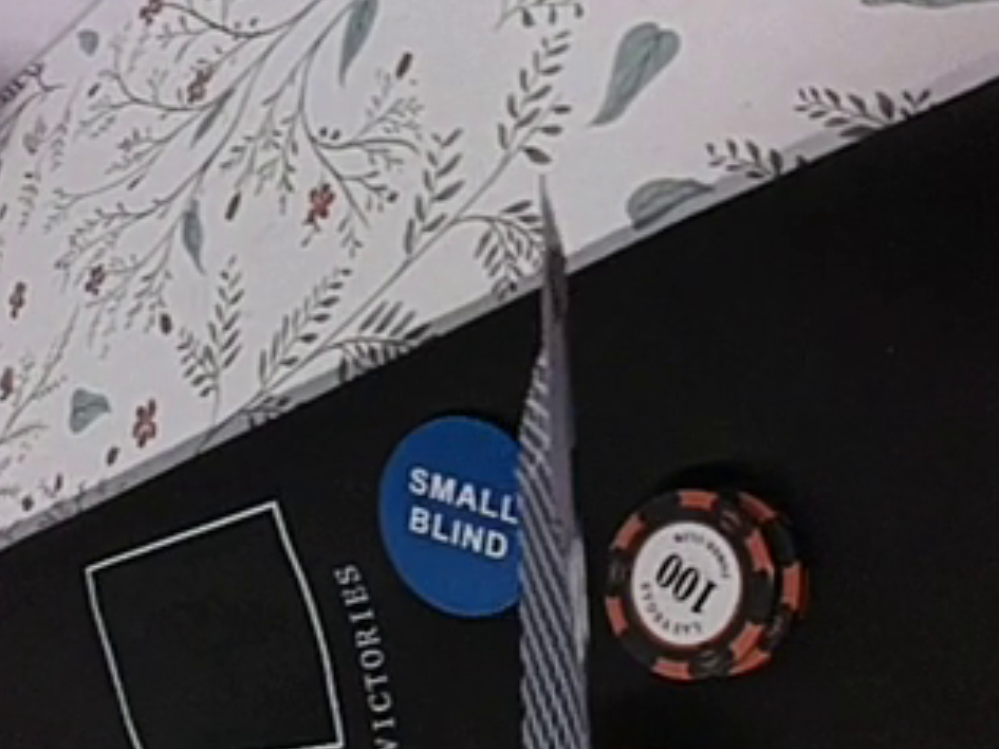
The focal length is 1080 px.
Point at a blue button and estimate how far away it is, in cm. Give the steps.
Pixel: (448, 474)
Edges: (448, 417), (448, 610)
Size in pixels = 610 - 417 = 193 px
Actual size ≈ 4.7 cm
Distance from the camera = focal length × actual size / size in pixels = 1080 × 4.7 / 193 = 26.3 cm
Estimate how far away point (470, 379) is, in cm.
26.2
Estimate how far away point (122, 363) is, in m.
0.38
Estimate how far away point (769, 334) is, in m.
0.22
